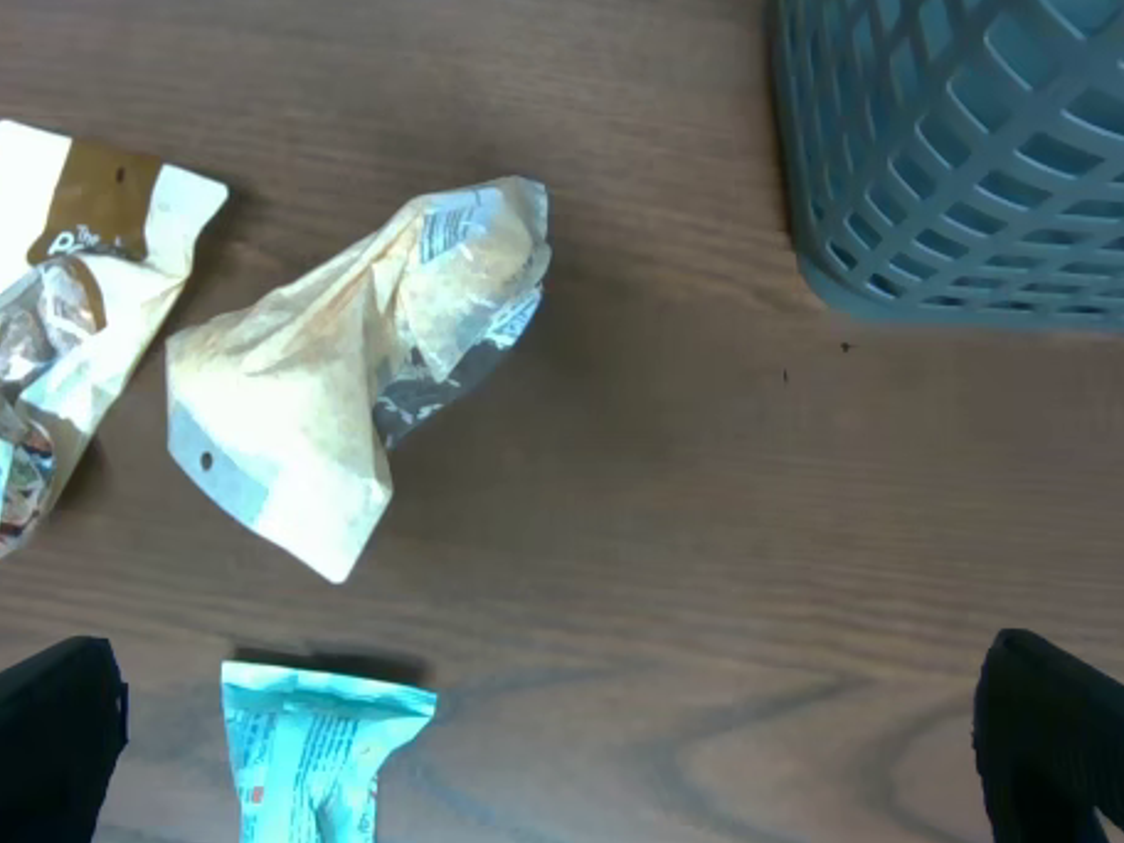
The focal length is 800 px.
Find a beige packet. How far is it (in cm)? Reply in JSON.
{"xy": [311, 373], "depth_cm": 31.6}
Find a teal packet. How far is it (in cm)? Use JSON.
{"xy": [316, 723], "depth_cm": 29.2}
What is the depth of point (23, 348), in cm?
33.6
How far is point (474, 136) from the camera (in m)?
0.429
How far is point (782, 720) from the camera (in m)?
0.348
